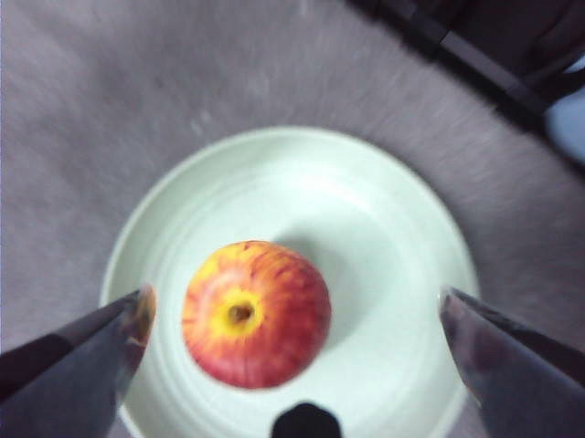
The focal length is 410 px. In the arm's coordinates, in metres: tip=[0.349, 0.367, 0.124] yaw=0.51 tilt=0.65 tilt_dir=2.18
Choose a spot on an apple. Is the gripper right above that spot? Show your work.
Apple: at (257, 313)
Going straight down, the gripper lands at: (304, 305)
Error right in the picture ≈ -0.019 m
Error up in the picture ≈ -0.003 m
Picture right, in the arm's axes = (cos(yaw), sin(yaw)) = (cos(0.51), sin(0.51)) = (0.873, 0.488)
Picture up, in the arm's axes = (-sin(yaw), cos(yaw)) = (-0.488, 0.873)
Move = error right × picture right + error up × picture up = -0.019 × (0.873, 0.488) + (-0.003) × (-0.488, 0.873) = (-0.015, -0.012) m
New position = tip + move = (0.349, 0.367) + (-0.015, -0.012) = (0.334, 0.355) m
Distance to move = √((-0.015)² + (-0.012)²) = 0.019 m
Lined up (within 0.02 m)? 0.019 < 0.02, so yes
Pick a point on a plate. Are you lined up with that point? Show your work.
Plate: at (384, 229)
Going straight down, the gripper lands at: (304, 305)
Error right in the picture ≈ 0.043 m
Error up in the picture ≈ 0.048 m
Picture right, in the arm's axes = (cos(yaw), sin(yaw)) = (cos(0.51), sin(0.51)) = (0.873, 0.488)
Picture up, in the arm's axes = (-sin(yaw), cos(yaw)) = (-0.488, 0.873)
Move = error right × picture right + error up × picture up = 0.043 × (0.873, 0.488) + 0.048 × (-0.488, 0.873) = (0.014, 0.063) m
New position = tip + move = (0.349, 0.367) + (0.014, 0.063) = (0.363, 0.430) m
Distance to move = √(0.014² + 0.063²) = 0.065 m
Lined up (within 0.02 m)? 0.065 ≥ 0.02, so no
